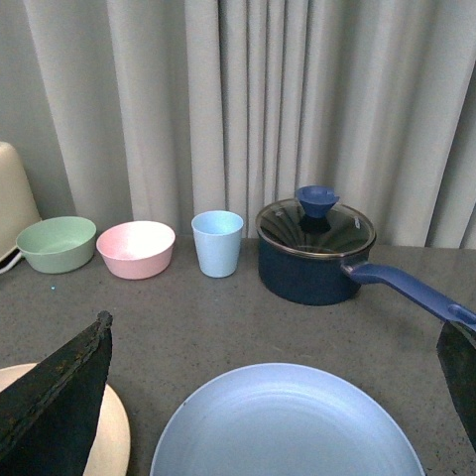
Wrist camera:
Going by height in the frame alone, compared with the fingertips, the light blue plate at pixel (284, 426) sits lower.
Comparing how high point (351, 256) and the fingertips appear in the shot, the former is higher.
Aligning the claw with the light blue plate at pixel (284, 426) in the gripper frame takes 3.5 centimeters right and 27.3 centimeters down.
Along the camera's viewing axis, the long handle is 42.4 centimeters out.
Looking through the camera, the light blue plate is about 37.9 centimeters away.
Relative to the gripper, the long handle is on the right.
